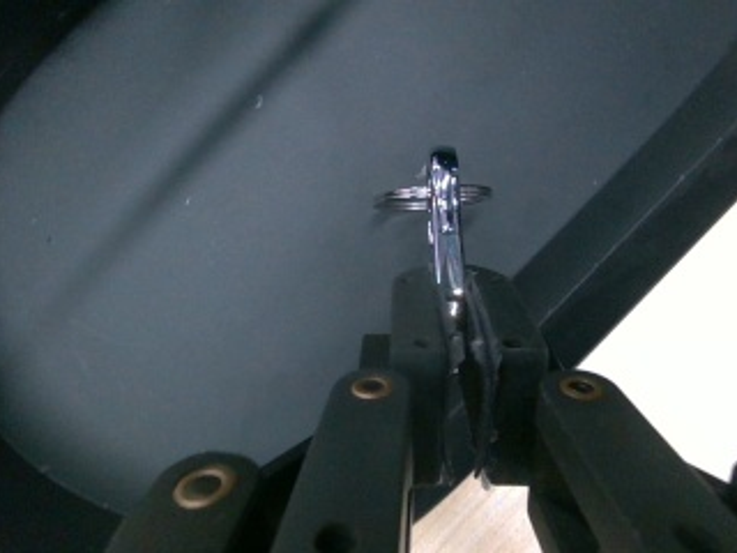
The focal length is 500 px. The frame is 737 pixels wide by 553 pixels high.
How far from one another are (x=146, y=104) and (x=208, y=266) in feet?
0.147

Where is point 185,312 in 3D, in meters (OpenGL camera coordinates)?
(-0.050, -0.010, -0.140)

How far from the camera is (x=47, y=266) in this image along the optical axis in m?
0.137

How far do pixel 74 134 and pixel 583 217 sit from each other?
14.1 cm

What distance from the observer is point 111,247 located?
0.137 m

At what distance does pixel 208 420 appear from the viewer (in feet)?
0.468

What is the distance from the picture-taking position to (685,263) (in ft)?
0.484

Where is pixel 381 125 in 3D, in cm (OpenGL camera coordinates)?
(0.4, 4.2, -13.8)

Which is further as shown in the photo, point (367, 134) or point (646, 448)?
point (367, 134)

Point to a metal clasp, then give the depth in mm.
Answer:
[443,236], 96 mm

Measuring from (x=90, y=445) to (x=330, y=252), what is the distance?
8.5cm

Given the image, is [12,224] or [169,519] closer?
[169,519]

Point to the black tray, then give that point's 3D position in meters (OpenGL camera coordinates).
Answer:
(201, 231), at (-0.045, 0.012, -0.138)

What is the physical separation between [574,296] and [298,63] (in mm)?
102

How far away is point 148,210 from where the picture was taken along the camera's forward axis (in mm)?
137

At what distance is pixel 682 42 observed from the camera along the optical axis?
0.140m

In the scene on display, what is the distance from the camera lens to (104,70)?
133mm

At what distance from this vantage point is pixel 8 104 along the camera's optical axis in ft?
0.434
